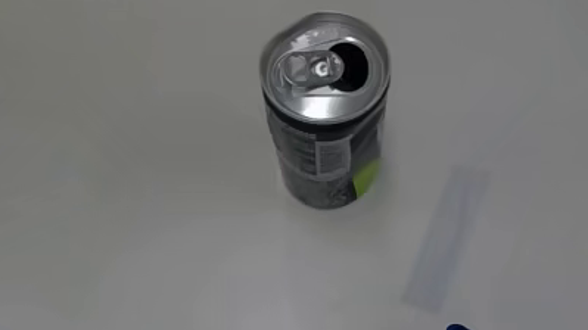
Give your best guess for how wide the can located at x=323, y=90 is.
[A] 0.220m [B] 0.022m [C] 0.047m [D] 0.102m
C
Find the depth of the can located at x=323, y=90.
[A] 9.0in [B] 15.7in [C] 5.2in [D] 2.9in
A
